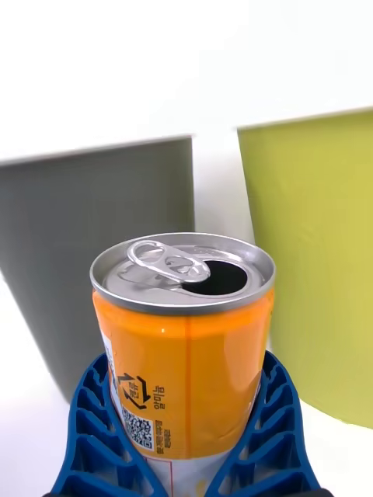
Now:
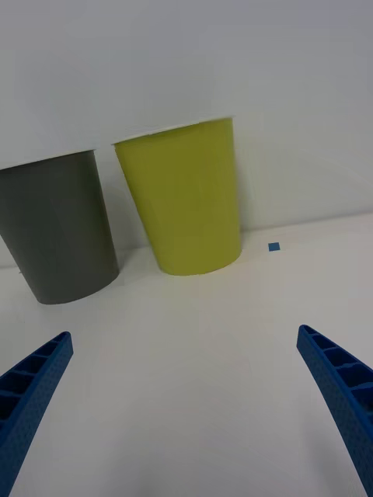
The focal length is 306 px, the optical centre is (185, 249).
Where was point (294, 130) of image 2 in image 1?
out of view
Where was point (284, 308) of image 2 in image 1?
out of view
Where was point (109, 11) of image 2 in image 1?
out of view
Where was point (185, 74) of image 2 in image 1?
out of view
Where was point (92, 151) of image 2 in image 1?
[189, 140]
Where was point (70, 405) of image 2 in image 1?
out of view
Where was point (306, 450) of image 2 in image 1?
out of view
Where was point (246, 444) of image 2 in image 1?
out of view
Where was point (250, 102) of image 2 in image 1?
out of view
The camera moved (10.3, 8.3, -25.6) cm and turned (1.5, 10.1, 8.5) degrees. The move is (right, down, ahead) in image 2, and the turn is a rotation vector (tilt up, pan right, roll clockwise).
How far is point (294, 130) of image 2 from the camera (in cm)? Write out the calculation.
Match in image 1: out of view, so can't triangulate
Estimated depth ≈ 56.6 cm
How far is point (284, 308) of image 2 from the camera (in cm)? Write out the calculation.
Match in image 1: out of view, so can't triangulate
Estimated depth ≈ 36.5 cm
